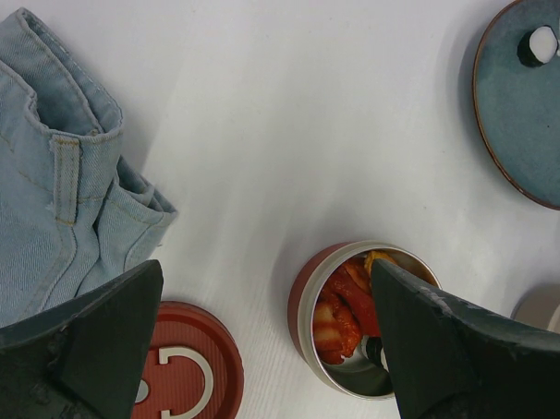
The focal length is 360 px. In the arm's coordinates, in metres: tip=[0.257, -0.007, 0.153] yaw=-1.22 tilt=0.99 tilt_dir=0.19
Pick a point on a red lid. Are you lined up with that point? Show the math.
Red lid: pixel (188, 397)
Going straight down, the gripper lands at: (225, 260)
Error right in the picture ~ -0.028 m
Error up in the picture ~ -0.097 m
Picture right, in the arm's axes = (cos(yaw), sin(yaw)) = (cos(-1.22), sin(-1.22)) = (0.344, -0.939)
Picture up, in the arm's axes = (-sin(yaw), cos(yaw)) = (0.939, 0.344)
Move = error right * picture right + error up * picture up = -0.028 * (0.344, -0.939) + (-0.097) * (0.939, 0.344) = (-0.101, -0.007) m
Target = tip + move = (0.257, -0.007) + (-0.101, -0.007) = (0.156, -0.014) m
Length of the move = sqrt((-0.101)**2 + (-0.007)**2) = 0.101 m
Lined up (within 0.02 m)? 0.101 >= 0.02, so no
